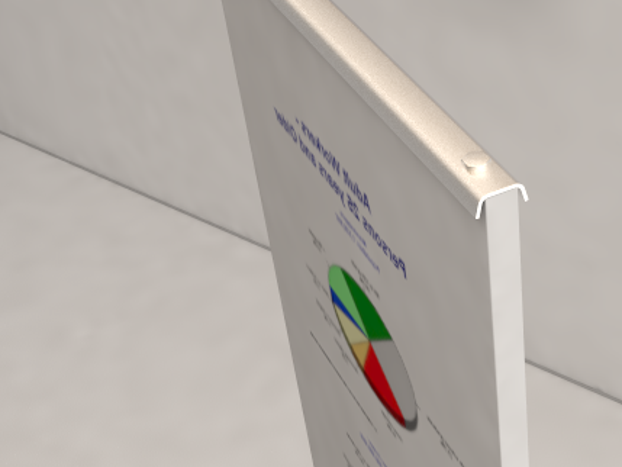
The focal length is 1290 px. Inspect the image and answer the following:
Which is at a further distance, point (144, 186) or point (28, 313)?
point (144, 186)

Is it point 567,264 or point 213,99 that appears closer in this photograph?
point 567,264

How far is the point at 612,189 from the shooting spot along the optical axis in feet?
10.6

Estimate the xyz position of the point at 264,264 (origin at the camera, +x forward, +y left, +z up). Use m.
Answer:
(4.39, 0.16, -0.11)

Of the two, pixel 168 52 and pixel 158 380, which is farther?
pixel 168 52

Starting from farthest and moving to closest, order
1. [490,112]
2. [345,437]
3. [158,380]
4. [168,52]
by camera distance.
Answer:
[168,52], [158,380], [490,112], [345,437]

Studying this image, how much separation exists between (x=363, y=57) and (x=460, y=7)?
2192 millimetres

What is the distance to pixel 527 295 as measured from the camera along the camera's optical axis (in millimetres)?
3678

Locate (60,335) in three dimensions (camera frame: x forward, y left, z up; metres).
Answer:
(4.24, 0.82, -0.34)

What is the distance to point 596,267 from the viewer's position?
343cm

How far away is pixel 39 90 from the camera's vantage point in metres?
4.95

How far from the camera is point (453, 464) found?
49.9 inches

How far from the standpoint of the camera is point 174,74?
4.29 meters

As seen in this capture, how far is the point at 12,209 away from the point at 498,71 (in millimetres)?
2273

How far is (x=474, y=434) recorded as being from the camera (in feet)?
3.83

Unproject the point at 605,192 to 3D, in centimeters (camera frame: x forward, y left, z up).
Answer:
(326, -75, 10)

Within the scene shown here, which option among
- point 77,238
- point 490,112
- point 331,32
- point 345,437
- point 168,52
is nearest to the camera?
point 331,32

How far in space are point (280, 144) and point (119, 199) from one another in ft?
11.2

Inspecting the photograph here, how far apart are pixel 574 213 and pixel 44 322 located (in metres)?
1.87

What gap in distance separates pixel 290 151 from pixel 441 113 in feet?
1.42

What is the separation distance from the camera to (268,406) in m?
3.83

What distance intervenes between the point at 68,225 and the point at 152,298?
23.5 inches

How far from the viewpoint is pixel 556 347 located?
12.2 ft
